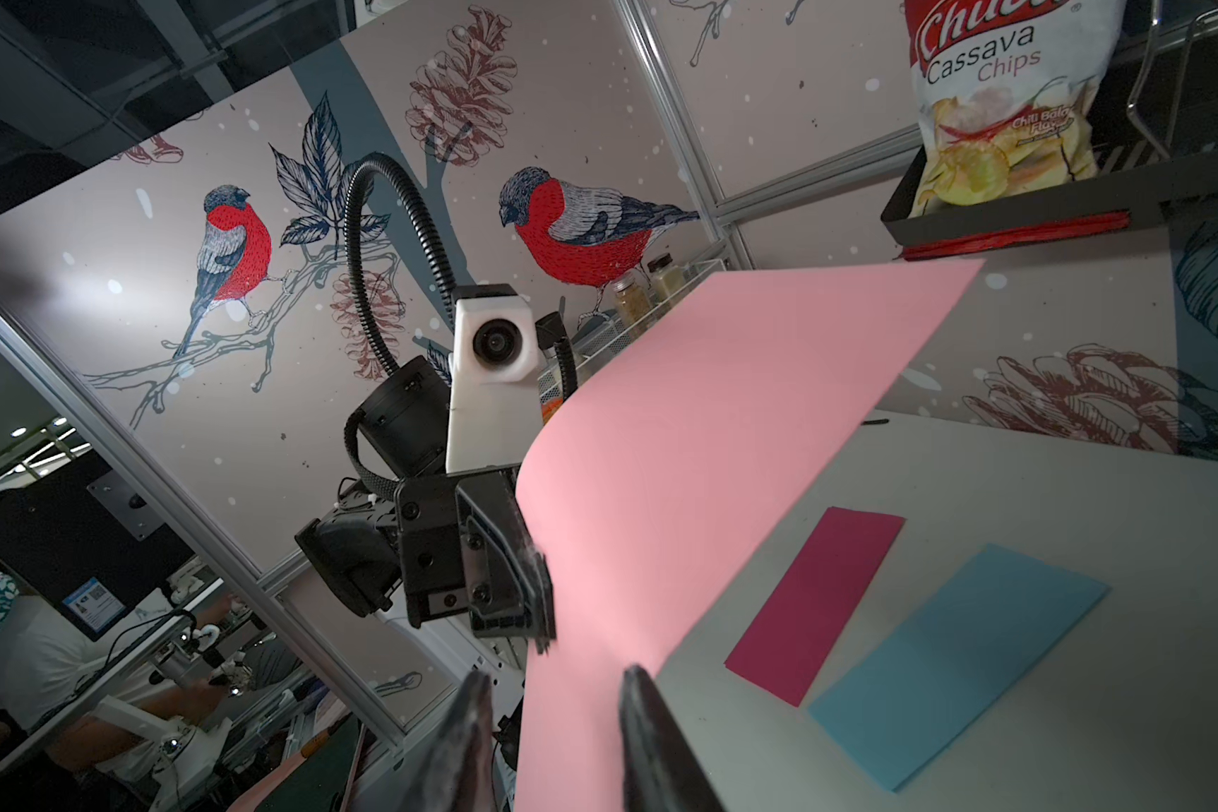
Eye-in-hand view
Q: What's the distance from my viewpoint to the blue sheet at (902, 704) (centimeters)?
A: about 49.5cm
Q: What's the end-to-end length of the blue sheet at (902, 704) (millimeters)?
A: about 297mm
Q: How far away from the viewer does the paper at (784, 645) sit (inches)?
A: about 24.2in
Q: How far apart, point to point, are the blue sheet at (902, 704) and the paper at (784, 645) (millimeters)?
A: about 136mm
